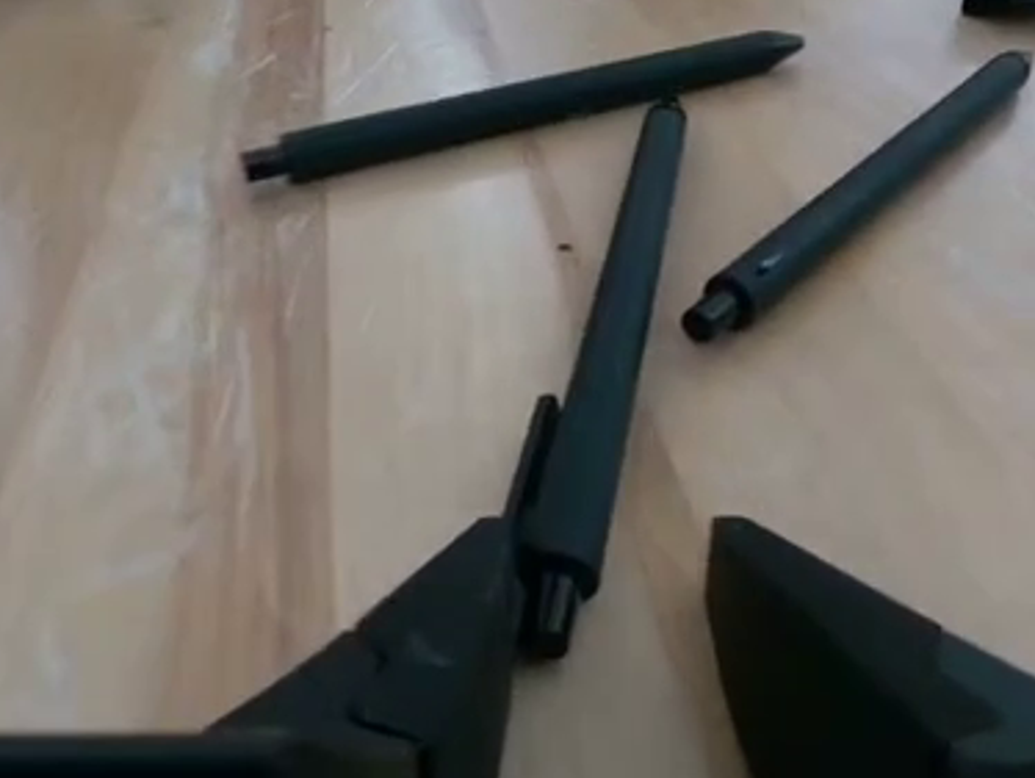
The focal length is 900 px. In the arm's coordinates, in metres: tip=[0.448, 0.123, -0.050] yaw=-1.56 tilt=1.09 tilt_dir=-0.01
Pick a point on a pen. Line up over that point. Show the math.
Pen: at (413, 131)
Going straight down, the gripper lands at: (611, 553)
Error right in the picture ≈ -0.034 m
Error up in the picture ≈ 0.107 m
Picture right, in the arm's axes = (cos(yaw), sin(yaw)) = (cos(-1.56), sin(-1.56)) = (0.011, -1.000)
Picture up, in the arm's axes = (-sin(yaw), cos(yaw)) = (1.000, 0.011)
Move = error right * picture right + error up * picture up = -0.034 * (0.011, -1.000) + 0.107 * (1.000, 0.011) = (0.107, 0.035) m
New position = tip + move = (0.448, 0.123) + (0.107, 0.035) = (0.555, 0.158) m
Length of the move = sqrt(0.107^2 + 0.035^2) = 0.113 m
Lined up before the move (within 0.02 m)? 0.113 >= 0.02, so no
